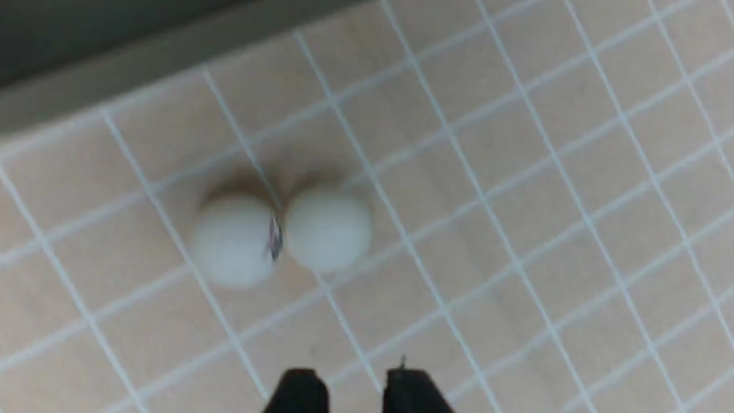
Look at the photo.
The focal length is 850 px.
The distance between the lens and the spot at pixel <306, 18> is 0.296 metres.
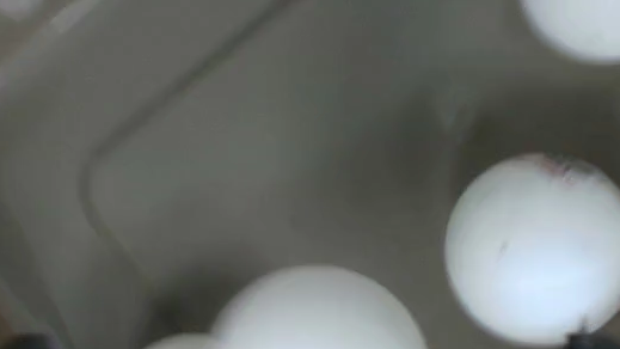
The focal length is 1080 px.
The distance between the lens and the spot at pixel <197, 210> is 0.261 metres.
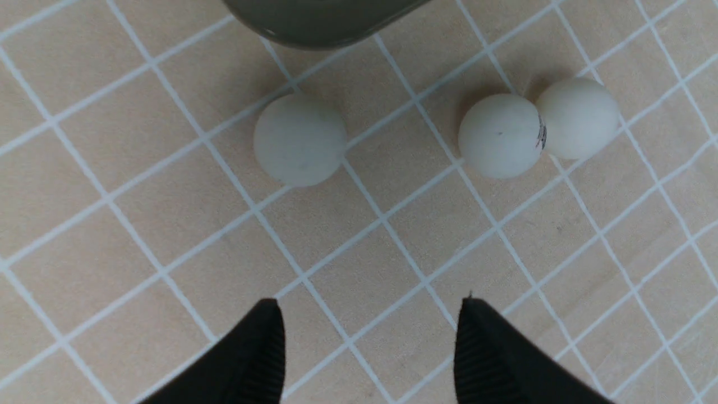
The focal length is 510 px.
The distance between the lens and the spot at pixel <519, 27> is 0.269 metres.
